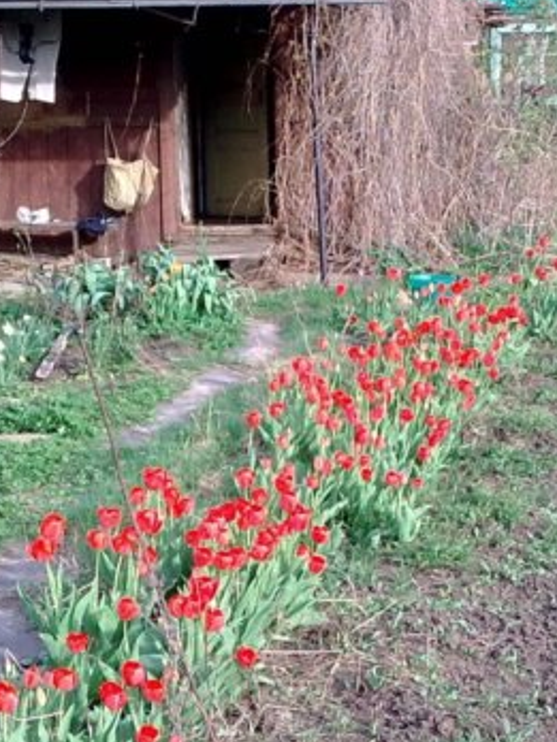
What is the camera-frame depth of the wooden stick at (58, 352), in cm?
865.6
